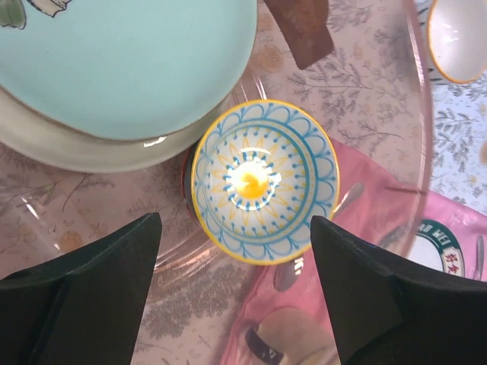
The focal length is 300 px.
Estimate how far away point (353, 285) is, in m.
0.096
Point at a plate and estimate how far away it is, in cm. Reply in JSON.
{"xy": [124, 70], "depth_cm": 20.6}
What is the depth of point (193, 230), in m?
0.314
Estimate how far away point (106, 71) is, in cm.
20.3
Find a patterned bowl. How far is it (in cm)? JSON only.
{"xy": [264, 174], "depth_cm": 26.7}
